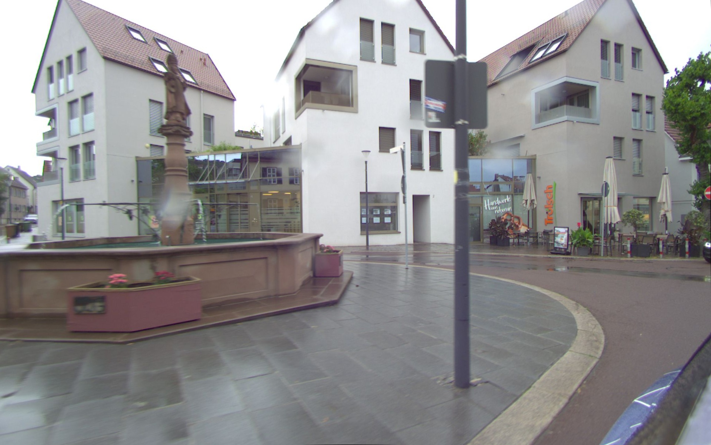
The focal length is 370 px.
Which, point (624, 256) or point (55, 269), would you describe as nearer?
point (55, 269)

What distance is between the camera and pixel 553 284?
27.0ft

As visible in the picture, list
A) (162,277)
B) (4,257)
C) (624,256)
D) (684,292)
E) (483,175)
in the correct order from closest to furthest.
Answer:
(162,277) < (4,257) < (684,292) < (624,256) < (483,175)

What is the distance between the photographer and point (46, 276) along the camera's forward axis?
5.25m

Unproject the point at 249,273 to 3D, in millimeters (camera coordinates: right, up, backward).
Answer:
(-1658, -875, -6043)

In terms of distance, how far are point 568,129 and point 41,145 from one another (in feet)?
119

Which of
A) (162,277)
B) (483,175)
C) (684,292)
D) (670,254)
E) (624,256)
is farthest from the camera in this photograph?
(483,175)

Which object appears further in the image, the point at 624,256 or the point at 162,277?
the point at 624,256

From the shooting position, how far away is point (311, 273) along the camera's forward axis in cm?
815

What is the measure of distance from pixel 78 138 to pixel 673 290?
3029cm

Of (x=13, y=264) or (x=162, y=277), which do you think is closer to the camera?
(x=162, y=277)

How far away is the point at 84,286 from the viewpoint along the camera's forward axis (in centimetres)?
468

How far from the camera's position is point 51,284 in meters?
5.22

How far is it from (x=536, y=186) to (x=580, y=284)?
55.9 ft

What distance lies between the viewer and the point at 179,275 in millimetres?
5264

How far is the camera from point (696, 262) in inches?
514

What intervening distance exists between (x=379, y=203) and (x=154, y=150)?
15821mm

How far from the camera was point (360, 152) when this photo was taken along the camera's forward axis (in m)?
20.4

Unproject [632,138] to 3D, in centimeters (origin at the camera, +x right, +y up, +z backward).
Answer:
(1827, 493, -2382)

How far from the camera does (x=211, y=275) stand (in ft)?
18.5

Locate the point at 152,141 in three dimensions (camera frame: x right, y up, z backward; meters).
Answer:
(-13.27, 4.91, -24.64)

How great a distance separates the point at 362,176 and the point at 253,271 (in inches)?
587

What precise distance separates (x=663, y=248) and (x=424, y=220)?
11.5 meters
